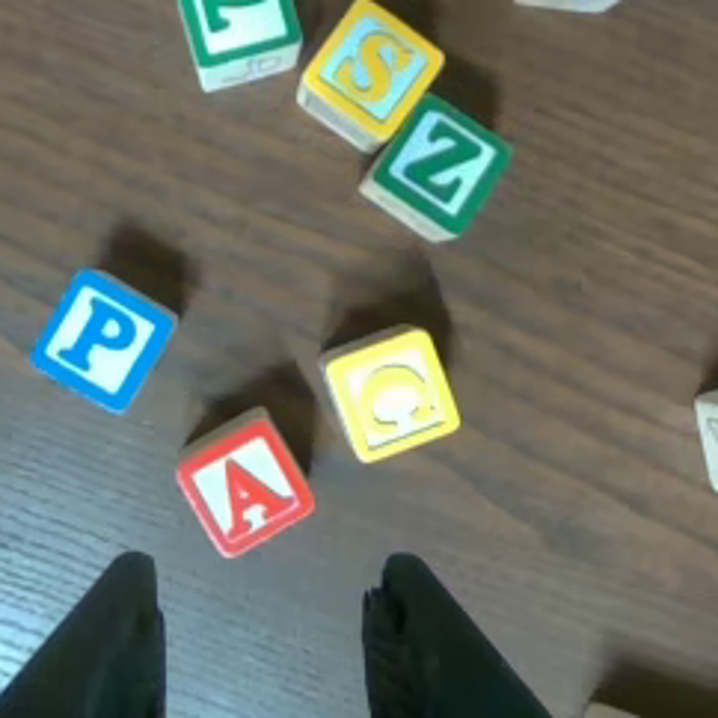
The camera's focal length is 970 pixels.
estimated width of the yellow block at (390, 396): 3.1 cm.
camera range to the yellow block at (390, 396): 26.5 cm.
